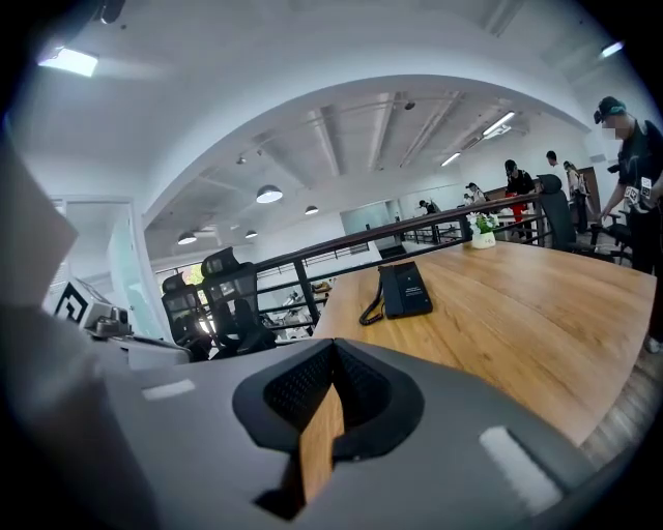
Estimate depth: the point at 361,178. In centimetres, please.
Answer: 591.7 centimetres
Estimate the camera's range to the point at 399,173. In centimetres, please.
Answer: 549.1 centimetres
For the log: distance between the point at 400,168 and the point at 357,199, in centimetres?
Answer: 219.2 centimetres
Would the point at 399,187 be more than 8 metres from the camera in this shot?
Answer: No
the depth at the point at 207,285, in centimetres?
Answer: 109.0 centimetres
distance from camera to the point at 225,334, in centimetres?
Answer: 107.1 centimetres
